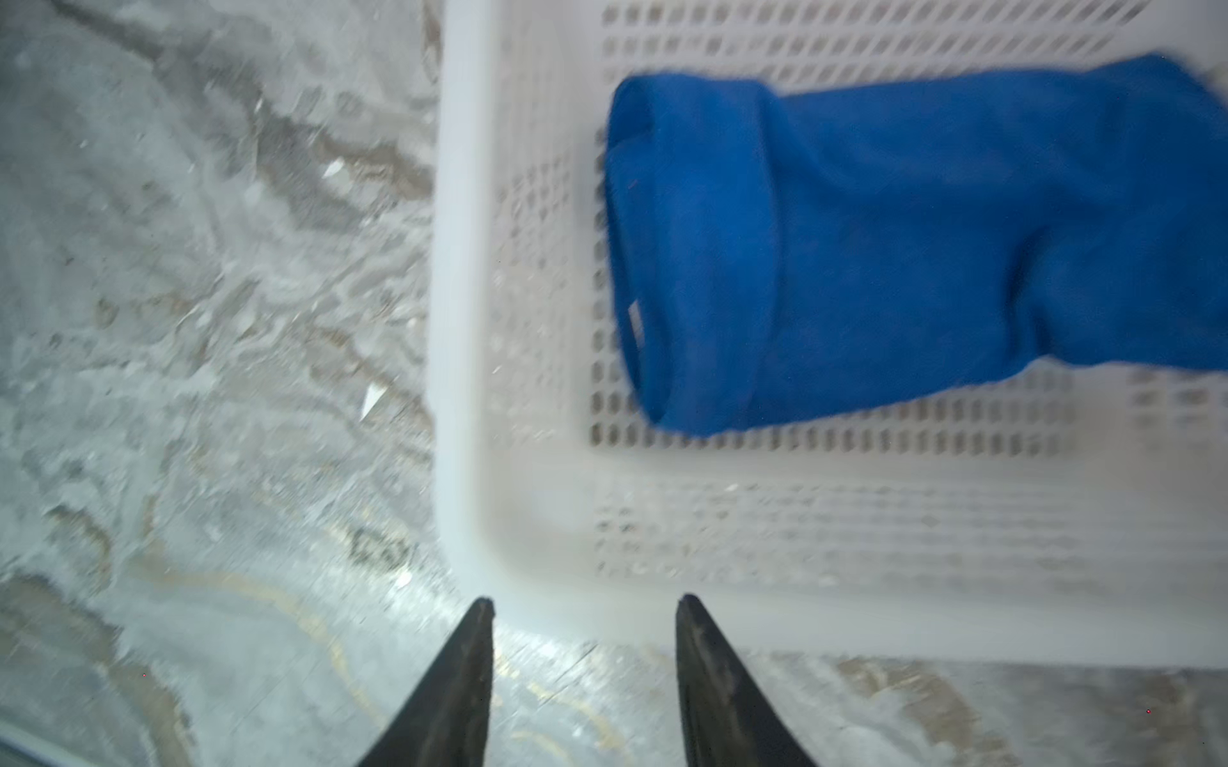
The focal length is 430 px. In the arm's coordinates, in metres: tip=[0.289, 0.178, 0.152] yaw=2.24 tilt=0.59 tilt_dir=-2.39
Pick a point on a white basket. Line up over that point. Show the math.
White basket: pixel (458, 333)
Spot straight below the gripper: (596, 507)
Gap right in the picture ≈ -0.042 m
Gap up in the picture ≈ 0.069 m
Picture right, in the arm's axes = (cos(yaw), sin(yaw)) = (cos(2.24), sin(2.24)) = (-0.620, 0.784)
Picture up, in the arm's axes = (-sin(yaw), cos(yaw)) = (-0.784, -0.620)
Move = gap right × picture right + gap up × picture up = -0.042 × (-0.620, 0.784) + 0.069 × (-0.784, -0.620) = (-0.028, -0.076) m
Goal = tip + move = (0.289, 0.178) + (-0.028, -0.076) = (0.261, 0.102) m
Distance to move = √((-0.028)² + (-0.076)²) = 0.081 m
Lined up before moving (within 0.02 m)? 0.081 ≥ 0.02, so no
